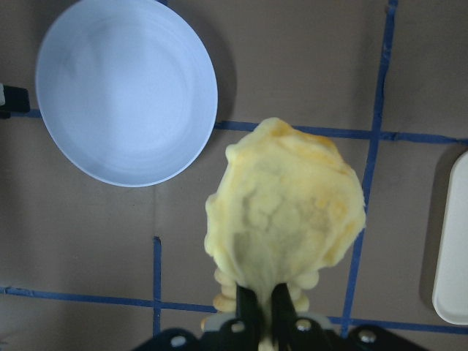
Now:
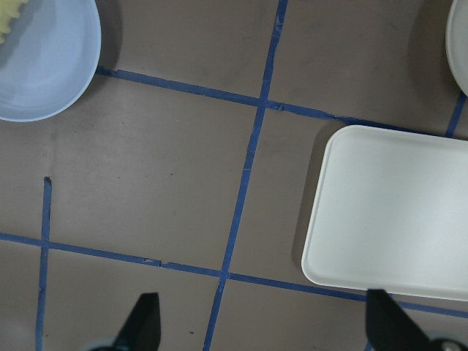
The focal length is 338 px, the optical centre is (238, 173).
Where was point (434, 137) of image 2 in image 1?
out of view
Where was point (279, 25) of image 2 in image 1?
[387, 52]
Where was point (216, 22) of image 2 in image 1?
[319, 59]
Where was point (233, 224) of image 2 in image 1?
[352, 267]
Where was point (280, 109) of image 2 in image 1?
[395, 139]
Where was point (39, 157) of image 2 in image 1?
[148, 217]
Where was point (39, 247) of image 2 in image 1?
[151, 308]
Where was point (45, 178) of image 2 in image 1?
[155, 238]
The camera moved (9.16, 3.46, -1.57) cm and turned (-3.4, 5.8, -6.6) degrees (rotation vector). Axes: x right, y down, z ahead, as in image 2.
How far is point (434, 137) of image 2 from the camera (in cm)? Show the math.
In image 1: out of view, so can't triangulate
Depth by eye ≈ 41.9 cm
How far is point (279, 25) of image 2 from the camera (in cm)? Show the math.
In image 1: (387, 52)
Lens distortion: small
With the camera's turn undone = (387, 52) rotated by (3.4, -5.8, 6.6) degrees = (364, 50)
Disparity in x = 364 - 279 = 85 px
Pixels from centre = 364 - 238 = 126 px
Depth = (focal length × move right - pixels from centre × move ahead) / disparity = (338 × 9.16 - 126 × (-1.57)) / 85 = (3096.08 - (-197.82)) / 85 = 3293.9 / 85 = 38.8 cm
